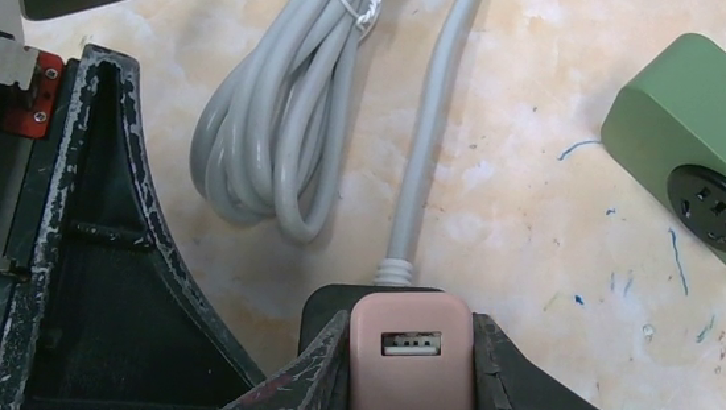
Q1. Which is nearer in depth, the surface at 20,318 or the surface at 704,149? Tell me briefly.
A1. The surface at 20,318 is closer to the camera.

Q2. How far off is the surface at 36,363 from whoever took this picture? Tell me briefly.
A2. Looks like 4.9 inches.

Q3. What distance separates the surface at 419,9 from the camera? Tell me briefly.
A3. It's about 9.6 inches away.

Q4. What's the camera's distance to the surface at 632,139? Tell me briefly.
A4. That's 7.4 inches.

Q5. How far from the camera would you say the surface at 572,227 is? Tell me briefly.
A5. It's about 7.9 inches away.

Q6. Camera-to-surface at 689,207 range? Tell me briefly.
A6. Looks like 7.2 inches.

